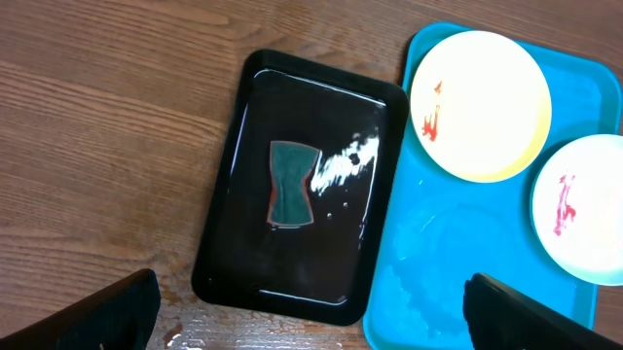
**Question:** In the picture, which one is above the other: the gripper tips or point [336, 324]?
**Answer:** the gripper tips

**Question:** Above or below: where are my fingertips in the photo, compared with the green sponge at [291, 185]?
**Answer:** below

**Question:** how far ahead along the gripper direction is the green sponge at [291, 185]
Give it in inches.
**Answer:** 10.1 in

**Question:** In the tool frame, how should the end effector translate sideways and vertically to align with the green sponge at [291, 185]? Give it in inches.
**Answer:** 1.0 in to the left / 3.9 in down

